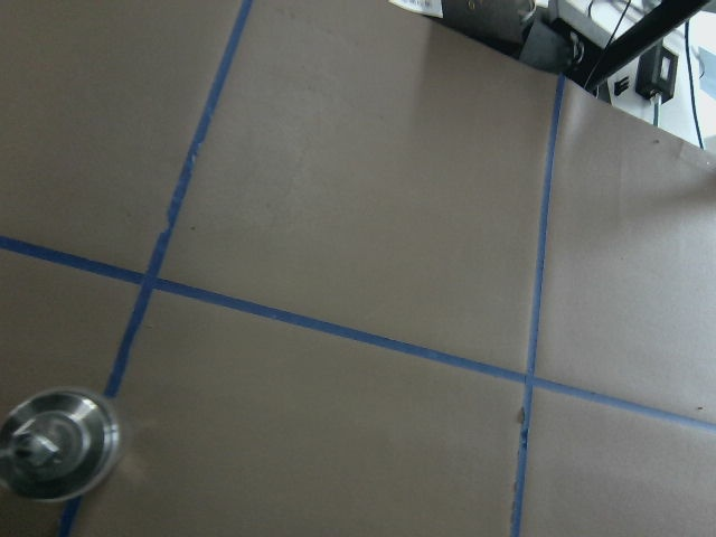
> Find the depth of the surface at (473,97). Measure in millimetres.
619 mm
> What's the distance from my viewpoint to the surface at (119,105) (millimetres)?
467 mm
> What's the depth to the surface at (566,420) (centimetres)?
57 cm
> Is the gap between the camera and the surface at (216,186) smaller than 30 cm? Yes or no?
No
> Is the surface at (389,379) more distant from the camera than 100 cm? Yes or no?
No
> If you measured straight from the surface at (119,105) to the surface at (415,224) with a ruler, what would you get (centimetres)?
31 cm
